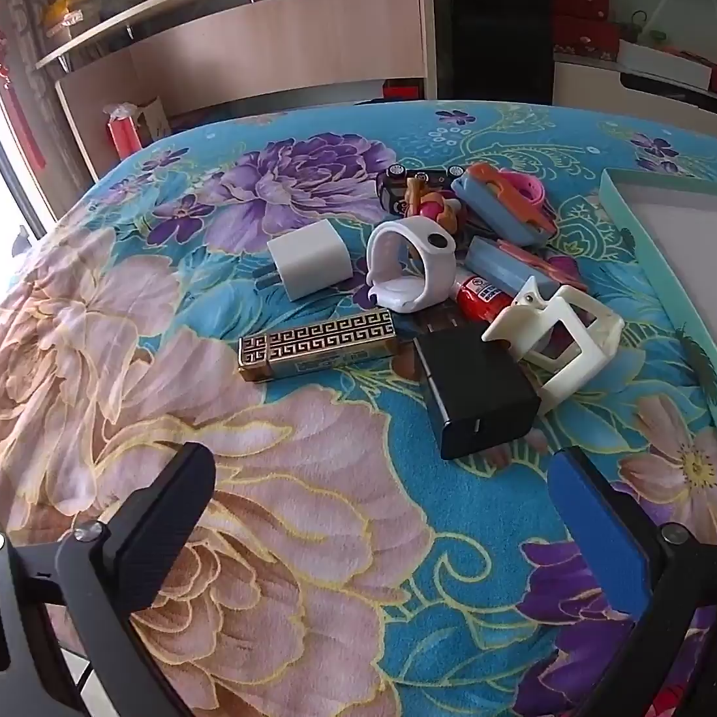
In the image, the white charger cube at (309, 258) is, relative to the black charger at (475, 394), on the left.
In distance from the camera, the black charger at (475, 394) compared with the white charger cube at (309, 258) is closer.
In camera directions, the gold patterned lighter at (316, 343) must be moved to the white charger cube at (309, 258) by 0.4 in to the left, 1.9 in up and 1.2 in forward.
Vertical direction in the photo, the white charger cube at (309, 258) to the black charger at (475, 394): down.
